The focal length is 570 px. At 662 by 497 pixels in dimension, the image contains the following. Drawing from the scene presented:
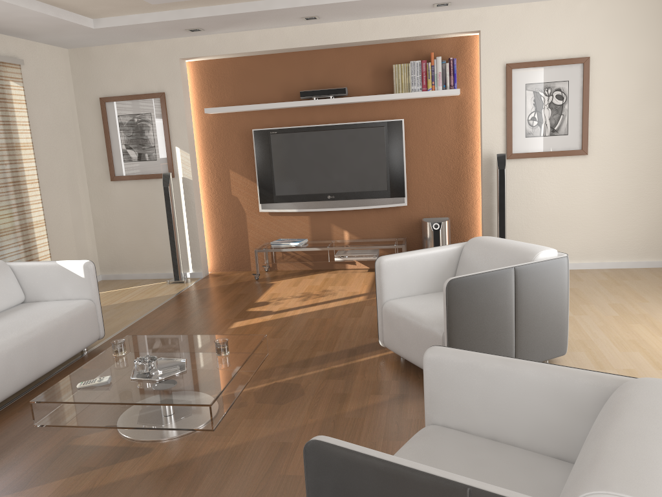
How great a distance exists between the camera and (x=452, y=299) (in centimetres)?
301

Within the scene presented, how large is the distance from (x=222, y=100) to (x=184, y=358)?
3.75 m

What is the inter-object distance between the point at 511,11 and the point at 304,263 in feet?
10.6

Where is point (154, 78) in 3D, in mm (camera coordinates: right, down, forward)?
(-1839, -1765, 5962)

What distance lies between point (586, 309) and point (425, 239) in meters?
1.80

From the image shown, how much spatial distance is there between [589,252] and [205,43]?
4.35 m

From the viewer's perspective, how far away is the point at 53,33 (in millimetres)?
5253

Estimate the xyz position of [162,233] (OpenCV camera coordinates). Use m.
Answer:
(-1.85, -0.16, 6.29)

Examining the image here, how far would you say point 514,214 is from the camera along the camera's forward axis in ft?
18.5

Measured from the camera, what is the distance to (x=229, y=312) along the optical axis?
493cm

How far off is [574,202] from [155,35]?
440cm

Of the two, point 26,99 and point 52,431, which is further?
point 26,99

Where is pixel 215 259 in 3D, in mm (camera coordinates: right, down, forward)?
(-1312, 129, 6520)

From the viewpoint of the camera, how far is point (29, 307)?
4.08m

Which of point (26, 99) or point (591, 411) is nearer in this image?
point (591, 411)

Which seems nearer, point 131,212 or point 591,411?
point 591,411

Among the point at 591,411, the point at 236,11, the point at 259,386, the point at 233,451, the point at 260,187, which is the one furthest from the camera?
the point at 260,187

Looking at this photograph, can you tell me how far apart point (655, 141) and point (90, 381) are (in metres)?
5.12

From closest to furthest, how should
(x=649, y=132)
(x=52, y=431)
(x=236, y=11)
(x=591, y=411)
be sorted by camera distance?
(x=591, y=411)
(x=52, y=431)
(x=236, y=11)
(x=649, y=132)

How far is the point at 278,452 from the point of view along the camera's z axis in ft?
8.79

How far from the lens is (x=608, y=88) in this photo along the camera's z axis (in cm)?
527

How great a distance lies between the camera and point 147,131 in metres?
6.08

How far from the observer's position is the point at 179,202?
6186 mm
